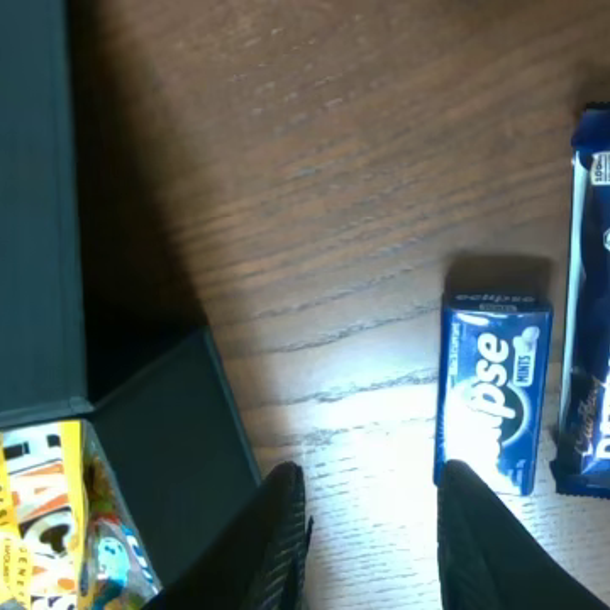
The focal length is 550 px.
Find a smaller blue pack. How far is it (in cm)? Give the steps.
Pixel: (495, 324)
Edge pixels: (440, 390), (543, 396)
Apparent size = sqrt((543 - 440)**2 + (396 - 390)**2) = 103 px
Actual size ~ 3.7 cm
Distance = focal length * actual size / apparent size = 550 * 3.7 / 103 = 19.8 cm
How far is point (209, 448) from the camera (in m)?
0.220
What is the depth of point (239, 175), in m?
0.214
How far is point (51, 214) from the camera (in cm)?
17.0
